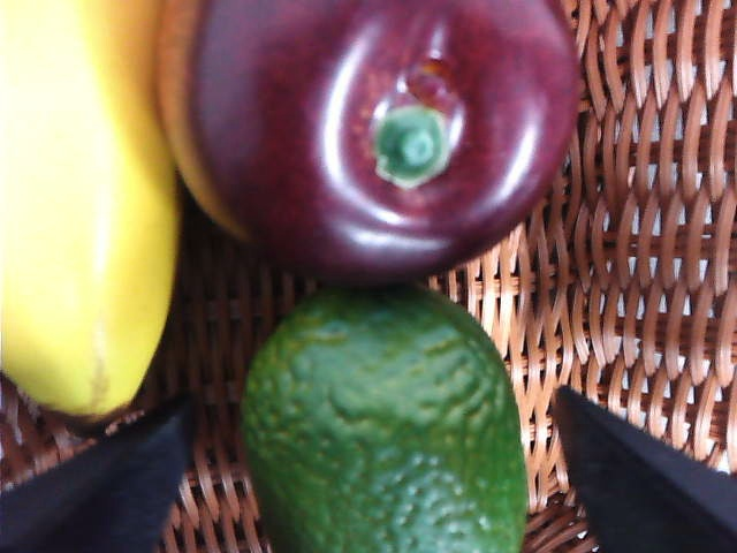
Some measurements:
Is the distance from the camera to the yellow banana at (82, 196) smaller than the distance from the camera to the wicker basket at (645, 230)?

Yep.

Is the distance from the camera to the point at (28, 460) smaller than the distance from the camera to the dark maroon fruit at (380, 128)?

Nope.

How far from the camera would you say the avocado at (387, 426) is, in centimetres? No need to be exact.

9 centimetres.

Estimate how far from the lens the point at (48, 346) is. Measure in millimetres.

95 millimetres.

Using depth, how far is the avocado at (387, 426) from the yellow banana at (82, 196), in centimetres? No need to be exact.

6 centimetres.

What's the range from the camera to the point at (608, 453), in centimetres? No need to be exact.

10 centimetres.

